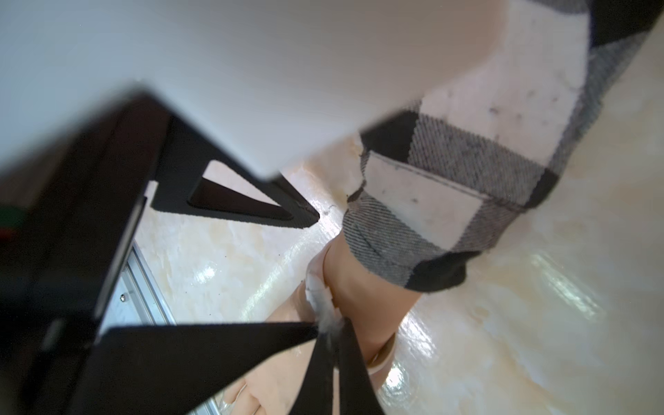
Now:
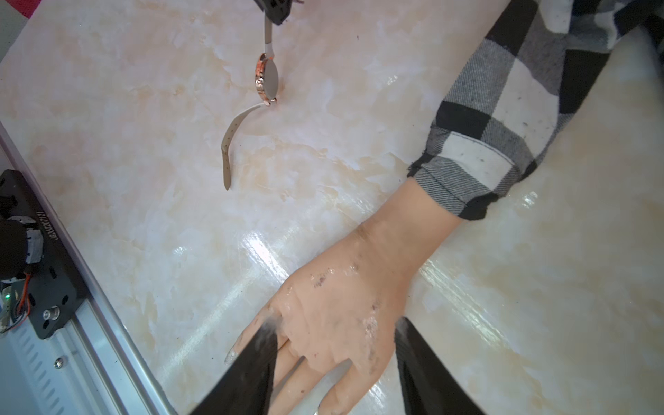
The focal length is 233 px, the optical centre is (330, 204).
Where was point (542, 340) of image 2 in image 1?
[588, 380]
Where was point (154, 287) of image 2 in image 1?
[167, 246]
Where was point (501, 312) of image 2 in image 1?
[520, 327]
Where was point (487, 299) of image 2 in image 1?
[499, 305]
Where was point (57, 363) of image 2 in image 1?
[121, 298]
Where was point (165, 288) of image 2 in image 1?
[173, 248]
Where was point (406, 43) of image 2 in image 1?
out of view
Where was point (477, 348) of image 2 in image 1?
[476, 366]
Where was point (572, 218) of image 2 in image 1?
out of view
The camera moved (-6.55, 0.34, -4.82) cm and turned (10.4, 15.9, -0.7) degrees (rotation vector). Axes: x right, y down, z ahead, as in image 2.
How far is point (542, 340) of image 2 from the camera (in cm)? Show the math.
In image 1: (588, 380)
Lens distortion: small, but non-square pixels can throw off triangulation
Estimated depth ≈ 16.0 cm
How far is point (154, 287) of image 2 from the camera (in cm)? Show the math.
In image 1: (167, 246)
Lens distortion: small
With the camera's turn undone = (167, 246) rotated by (-10.4, -15.9, 0.7) degrees = (26, 310)
Parallax in x = 26 − 154 = -128 px
Pixels from centre = 26 − 330 = -304 px
Depth = (focal length × move right − pixels from centre × move ahead) ÷ parallax = (233 × (-6.55) − (-304) × (-4.82)) ÷ (-128) = (-1526.15 − 1465.28) ÷ (-128) = -2991.43 ÷ (-128) = 23.4 cm
